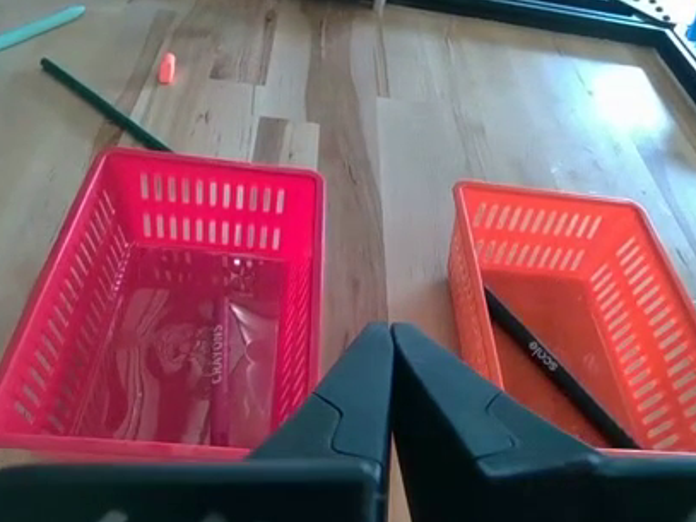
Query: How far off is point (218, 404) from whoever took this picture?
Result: 25.5 centimeters
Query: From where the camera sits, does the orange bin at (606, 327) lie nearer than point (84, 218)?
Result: No
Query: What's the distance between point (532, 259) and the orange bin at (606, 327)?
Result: 5.7 centimeters
